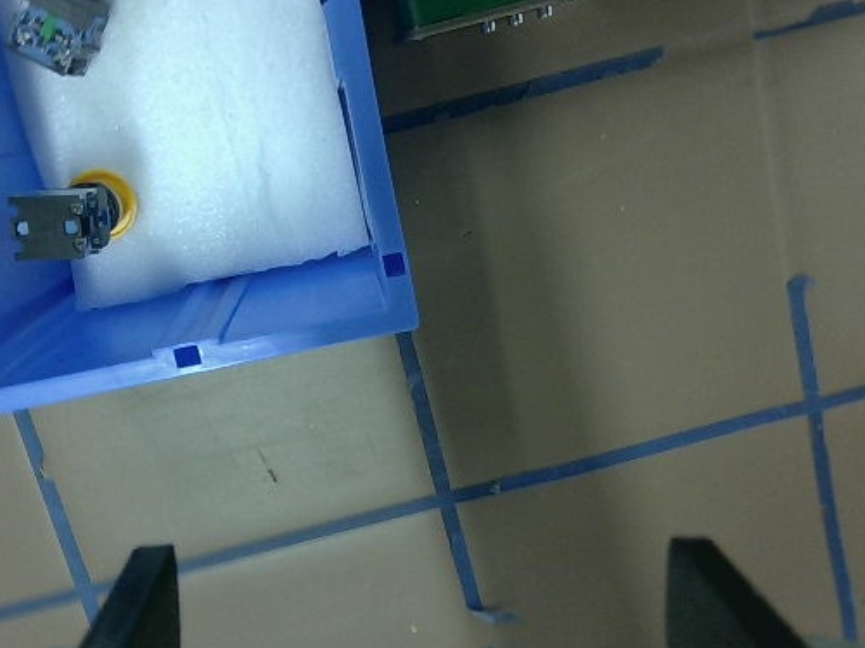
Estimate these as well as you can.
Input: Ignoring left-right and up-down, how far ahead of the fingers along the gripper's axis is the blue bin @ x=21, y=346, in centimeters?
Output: 22.6
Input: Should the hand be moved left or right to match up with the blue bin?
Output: left
